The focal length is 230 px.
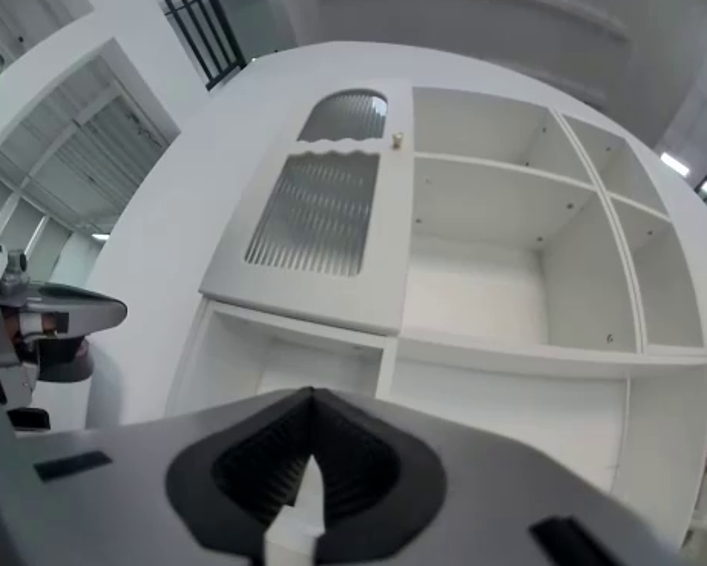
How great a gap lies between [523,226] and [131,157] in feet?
9.760

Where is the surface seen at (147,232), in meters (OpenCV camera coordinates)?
(-0.867, -0.212, 0.741)

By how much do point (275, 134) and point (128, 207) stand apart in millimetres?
905

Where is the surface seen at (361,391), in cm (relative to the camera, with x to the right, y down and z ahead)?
(2.1, 23.3, 47.7)

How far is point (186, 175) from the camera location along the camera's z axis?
0.862m

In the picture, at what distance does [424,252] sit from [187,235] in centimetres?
79.4

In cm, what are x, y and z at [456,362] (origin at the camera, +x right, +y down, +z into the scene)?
(19.7, 15.1, 42.3)

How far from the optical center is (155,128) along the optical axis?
1.044 metres

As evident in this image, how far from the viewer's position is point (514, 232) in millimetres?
517

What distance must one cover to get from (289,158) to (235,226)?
17.7 cm

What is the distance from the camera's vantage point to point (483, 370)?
479mm

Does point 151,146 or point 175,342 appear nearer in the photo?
point 175,342

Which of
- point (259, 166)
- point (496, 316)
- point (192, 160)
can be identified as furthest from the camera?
point (192, 160)

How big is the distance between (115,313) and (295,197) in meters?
0.306

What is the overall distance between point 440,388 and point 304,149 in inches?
22.44

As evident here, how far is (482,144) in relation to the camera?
0.612m

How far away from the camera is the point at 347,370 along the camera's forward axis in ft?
1.627

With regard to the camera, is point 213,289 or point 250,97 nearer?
point 213,289

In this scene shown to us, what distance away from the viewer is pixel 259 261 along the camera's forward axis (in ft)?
1.040

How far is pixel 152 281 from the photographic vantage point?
63.3cm

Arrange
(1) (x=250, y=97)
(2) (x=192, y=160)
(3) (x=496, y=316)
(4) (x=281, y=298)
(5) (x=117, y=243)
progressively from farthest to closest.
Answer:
(1) (x=250, y=97) → (2) (x=192, y=160) → (5) (x=117, y=243) → (3) (x=496, y=316) → (4) (x=281, y=298)

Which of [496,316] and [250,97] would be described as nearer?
[496,316]

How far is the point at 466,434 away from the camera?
0.067 meters
